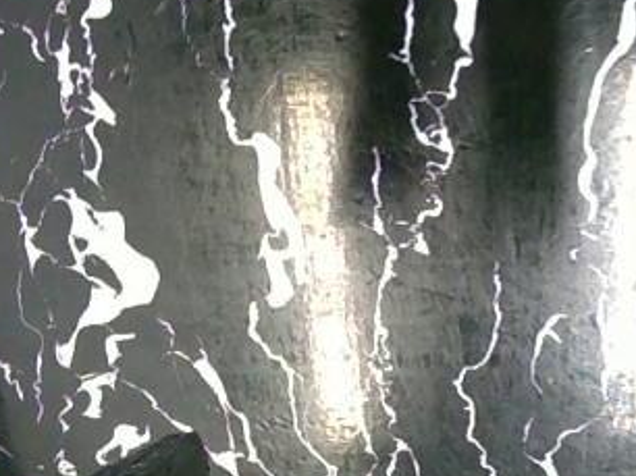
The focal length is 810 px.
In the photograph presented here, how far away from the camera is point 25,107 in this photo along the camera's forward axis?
25.0 cm

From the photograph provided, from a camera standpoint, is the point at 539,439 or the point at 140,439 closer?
the point at 539,439

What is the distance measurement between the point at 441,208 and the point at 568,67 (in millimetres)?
52

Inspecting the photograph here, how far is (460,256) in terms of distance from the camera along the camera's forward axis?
239 millimetres

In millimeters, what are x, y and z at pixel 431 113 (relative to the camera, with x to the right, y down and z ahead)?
(32, -34, 228)

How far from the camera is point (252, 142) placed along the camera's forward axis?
0.789 ft

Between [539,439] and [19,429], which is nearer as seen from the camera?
[539,439]

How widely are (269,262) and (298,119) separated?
0.044 metres

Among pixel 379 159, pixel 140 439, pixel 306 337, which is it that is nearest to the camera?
pixel 379 159

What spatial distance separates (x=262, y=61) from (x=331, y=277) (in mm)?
64

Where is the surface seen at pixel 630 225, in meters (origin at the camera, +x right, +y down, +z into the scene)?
(0.090, -0.004, 0.227)

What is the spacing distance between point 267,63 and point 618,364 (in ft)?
0.448

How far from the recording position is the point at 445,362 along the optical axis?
0.250m

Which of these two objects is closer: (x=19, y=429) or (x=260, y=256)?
(x=260, y=256)

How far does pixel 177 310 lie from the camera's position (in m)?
0.261

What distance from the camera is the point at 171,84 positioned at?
240 mm

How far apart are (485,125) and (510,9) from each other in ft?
0.101

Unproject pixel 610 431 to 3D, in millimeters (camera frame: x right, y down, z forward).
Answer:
(94, 62, 247)

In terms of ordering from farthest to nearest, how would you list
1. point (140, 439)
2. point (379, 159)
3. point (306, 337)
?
point (140, 439)
point (306, 337)
point (379, 159)

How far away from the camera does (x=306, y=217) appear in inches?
9.61

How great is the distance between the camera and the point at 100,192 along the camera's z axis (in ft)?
0.831

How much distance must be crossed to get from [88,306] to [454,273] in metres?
0.115

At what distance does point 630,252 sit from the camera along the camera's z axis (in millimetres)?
229
